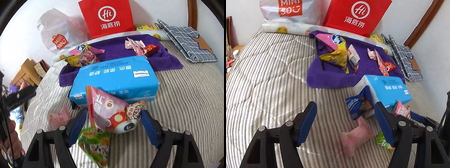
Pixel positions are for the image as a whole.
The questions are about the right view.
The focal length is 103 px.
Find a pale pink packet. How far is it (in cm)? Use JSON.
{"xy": [355, 136], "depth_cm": 15.2}
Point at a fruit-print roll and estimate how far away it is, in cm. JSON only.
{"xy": [284, 29], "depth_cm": 28.3}
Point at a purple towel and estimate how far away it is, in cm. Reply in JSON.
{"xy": [330, 77], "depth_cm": 21.9}
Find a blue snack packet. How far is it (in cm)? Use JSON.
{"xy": [359, 104], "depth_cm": 20.4}
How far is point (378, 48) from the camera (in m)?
0.469
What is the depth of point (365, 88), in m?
0.219
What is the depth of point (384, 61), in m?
0.445
